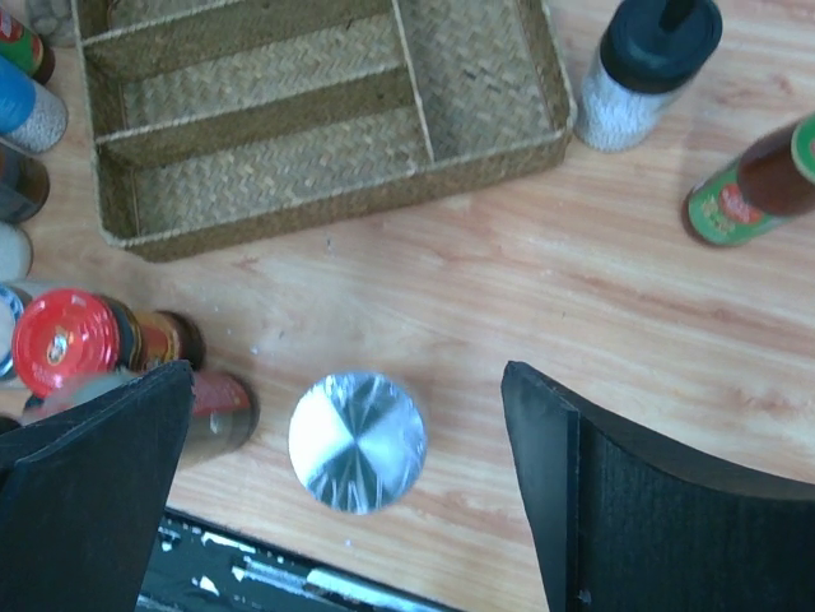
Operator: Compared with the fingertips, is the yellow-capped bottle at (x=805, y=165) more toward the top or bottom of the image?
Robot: top
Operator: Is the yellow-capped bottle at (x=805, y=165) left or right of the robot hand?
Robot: right
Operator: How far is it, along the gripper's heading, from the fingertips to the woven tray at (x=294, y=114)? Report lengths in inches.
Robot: around 12.0 inches
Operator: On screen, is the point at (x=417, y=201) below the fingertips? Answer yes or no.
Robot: no
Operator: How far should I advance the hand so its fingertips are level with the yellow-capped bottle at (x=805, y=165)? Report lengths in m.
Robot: around 0.152 metres
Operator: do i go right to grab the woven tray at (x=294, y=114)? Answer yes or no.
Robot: no
